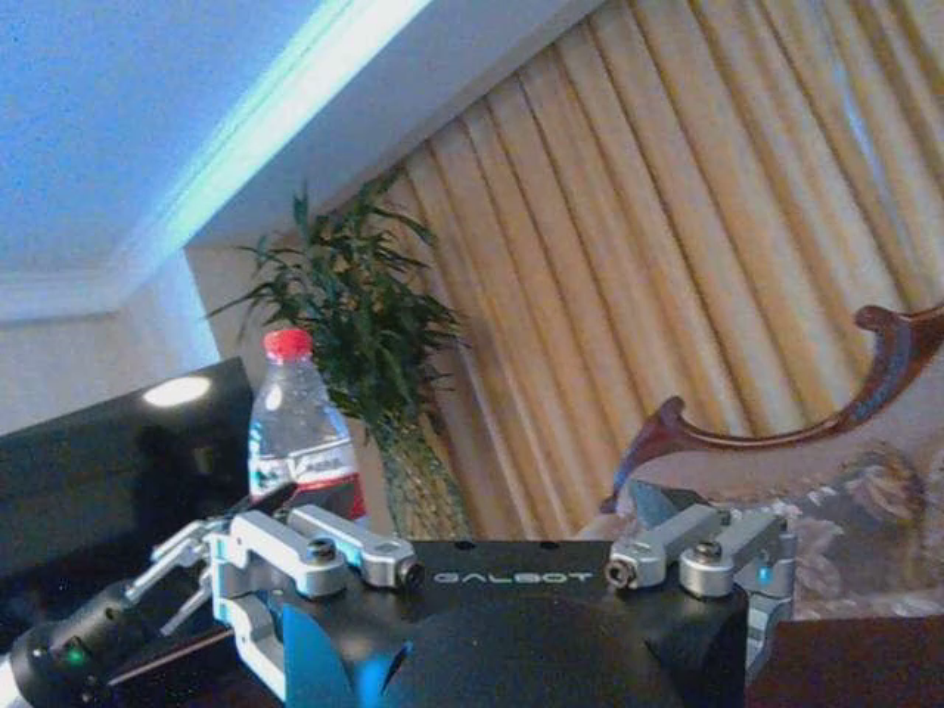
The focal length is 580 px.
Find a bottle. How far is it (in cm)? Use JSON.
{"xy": [300, 438], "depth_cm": 40.2}
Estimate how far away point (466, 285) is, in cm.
274.9
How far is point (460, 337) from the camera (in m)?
2.811
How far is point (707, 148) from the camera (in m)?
2.045
